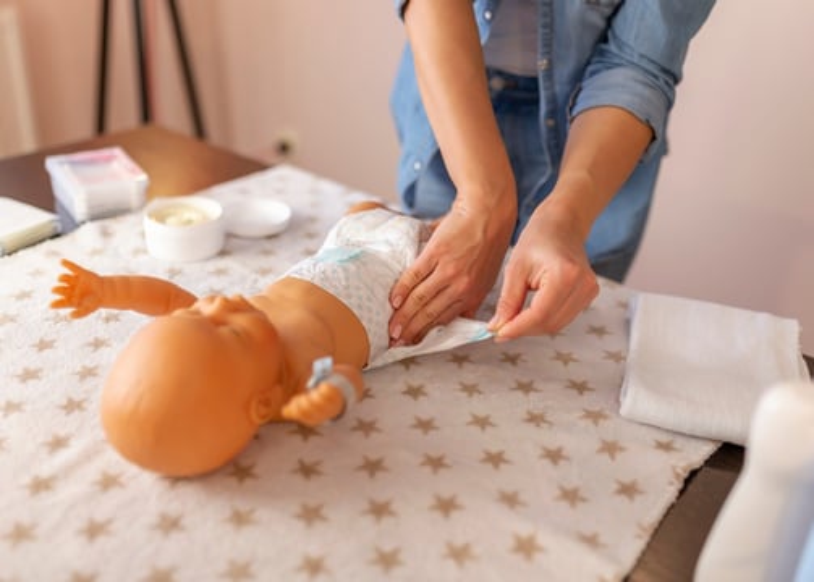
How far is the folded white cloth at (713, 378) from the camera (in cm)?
84.6
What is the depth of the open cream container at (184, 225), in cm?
101.2
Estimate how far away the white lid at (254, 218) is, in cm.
112.1
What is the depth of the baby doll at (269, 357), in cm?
65.7
